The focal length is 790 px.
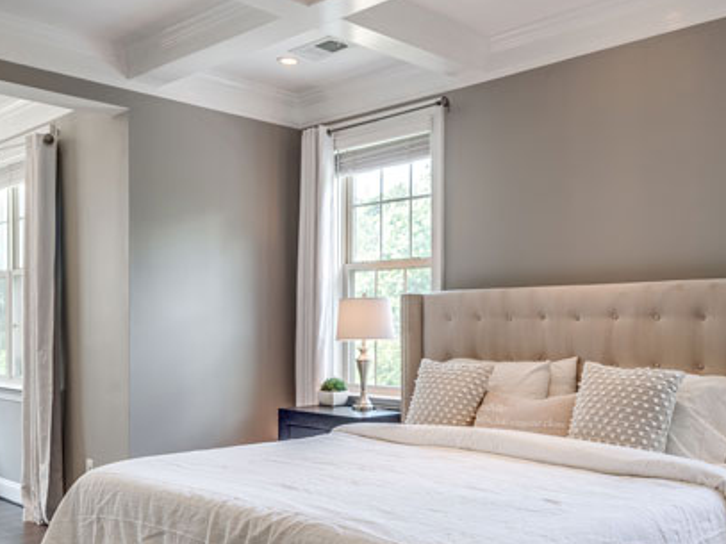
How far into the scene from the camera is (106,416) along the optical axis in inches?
190

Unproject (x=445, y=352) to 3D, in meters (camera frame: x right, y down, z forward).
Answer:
(0.46, 0.45, 4.35)

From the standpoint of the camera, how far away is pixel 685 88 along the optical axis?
3577 mm

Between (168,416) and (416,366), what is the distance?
5.05 ft

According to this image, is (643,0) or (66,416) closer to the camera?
(643,0)

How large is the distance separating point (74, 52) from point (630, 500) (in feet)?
12.1

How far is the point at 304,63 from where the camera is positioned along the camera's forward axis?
4813 mm

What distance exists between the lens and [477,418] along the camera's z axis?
3.64m

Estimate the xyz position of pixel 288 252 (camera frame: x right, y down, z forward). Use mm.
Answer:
(-504, -120, 5485)

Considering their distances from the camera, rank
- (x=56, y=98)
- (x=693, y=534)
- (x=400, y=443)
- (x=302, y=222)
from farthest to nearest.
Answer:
(x=302, y=222) > (x=56, y=98) > (x=400, y=443) > (x=693, y=534)

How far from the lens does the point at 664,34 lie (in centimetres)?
367

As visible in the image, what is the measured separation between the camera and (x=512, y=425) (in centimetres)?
345

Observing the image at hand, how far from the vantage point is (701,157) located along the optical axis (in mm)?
3509

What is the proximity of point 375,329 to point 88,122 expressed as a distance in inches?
89.9

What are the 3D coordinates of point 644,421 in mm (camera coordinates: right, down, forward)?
(1076, 574, 2933)

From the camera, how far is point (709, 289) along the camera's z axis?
3279 millimetres

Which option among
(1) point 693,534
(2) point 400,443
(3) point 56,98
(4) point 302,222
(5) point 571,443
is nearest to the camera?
(1) point 693,534

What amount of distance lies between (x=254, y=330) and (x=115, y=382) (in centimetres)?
96

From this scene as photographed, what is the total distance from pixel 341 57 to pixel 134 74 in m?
1.17

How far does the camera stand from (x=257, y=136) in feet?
17.6

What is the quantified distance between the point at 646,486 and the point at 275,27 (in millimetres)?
2595

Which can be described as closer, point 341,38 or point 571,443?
point 571,443

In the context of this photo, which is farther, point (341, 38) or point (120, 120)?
point (120, 120)
